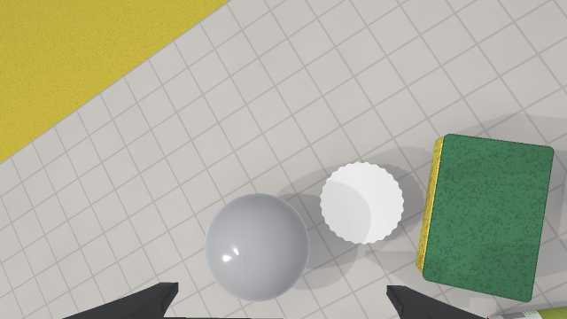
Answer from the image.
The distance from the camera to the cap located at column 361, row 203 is 22.1 cm.
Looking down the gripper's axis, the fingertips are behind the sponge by 5.8 cm.
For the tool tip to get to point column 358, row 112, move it 5.3 cm to the right, 7.7 cm up and 11.2 cm forward.
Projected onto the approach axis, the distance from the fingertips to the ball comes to 5.0 cm.
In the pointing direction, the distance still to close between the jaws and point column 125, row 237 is 13.9 cm.
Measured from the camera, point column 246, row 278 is 19.2 cm away.
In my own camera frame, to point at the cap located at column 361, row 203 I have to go up.
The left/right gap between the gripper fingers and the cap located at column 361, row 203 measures 5.0 cm to the right.
